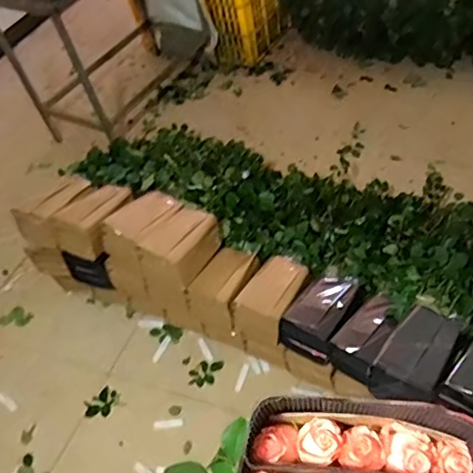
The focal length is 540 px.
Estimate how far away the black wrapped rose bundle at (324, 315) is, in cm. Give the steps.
Endpoints: (347, 278), (312, 361)
Real size ≈ 25.6 cm
Apparent size = √((347 - 312)² + (361 - 278)²) = 90 px
Depth = focal length · real size / apparent size = 540 · 25.6 / 90 = 153.6 cm
